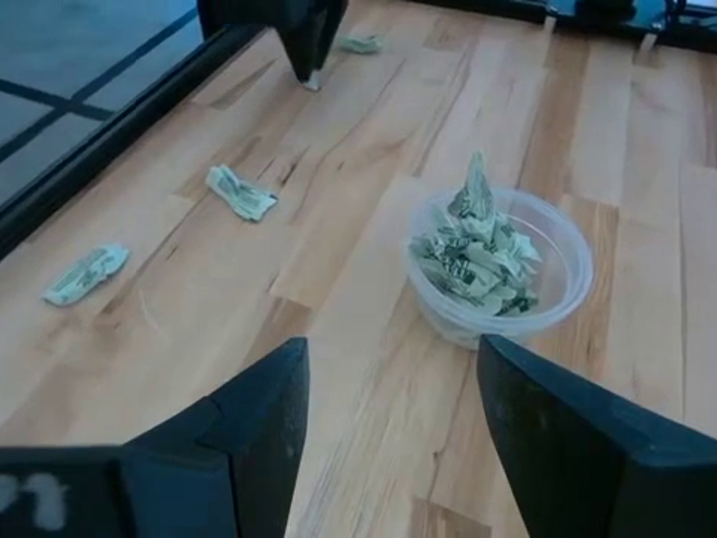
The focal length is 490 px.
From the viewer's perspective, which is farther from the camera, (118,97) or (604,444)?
(118,97)

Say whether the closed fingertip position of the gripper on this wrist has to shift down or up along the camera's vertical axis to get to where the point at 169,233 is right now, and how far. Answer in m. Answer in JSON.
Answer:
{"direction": "up", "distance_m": 0.046}

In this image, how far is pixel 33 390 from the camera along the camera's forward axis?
274 millimetres

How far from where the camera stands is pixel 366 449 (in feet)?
0.84

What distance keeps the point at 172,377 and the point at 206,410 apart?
0.760 feet

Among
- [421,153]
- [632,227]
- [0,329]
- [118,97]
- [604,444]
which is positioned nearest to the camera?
[604,444]

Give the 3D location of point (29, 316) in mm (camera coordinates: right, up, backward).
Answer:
(-211, -30, -306)

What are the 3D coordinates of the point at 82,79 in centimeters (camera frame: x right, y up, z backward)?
(-117.6, 80.6, -204.6)

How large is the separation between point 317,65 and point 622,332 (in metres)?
0.35

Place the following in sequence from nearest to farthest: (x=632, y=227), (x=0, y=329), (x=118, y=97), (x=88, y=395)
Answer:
(x=88, y=395), (x=0, y=329), (x=632, y=227), (x=118, y=97)

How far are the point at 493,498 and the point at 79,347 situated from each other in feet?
0.83

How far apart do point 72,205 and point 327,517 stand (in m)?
0.30

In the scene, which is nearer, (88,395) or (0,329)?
(88,395)

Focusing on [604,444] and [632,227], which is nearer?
[604,444]

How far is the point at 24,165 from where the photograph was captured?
167.6 centimetres

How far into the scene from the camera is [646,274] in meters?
0.34

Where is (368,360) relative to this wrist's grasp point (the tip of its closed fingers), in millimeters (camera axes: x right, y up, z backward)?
(-3, -35, -180)

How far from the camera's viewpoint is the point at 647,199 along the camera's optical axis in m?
0.38

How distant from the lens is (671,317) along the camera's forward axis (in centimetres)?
31.1

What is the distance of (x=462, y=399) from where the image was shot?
0.27 m

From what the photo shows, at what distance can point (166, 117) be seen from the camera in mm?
446

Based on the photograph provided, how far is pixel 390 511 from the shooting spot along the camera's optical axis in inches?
9.31

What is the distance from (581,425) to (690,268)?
0.34 meters

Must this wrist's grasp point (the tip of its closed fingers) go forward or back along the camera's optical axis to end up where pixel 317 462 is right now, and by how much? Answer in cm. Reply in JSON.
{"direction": "forward", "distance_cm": 14.2}

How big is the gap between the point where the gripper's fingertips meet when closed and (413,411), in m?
0.17

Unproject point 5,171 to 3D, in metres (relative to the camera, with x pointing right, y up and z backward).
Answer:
(-1.227, 0.340, -1.657)

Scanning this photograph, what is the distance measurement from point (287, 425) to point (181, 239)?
29.4 centimetres
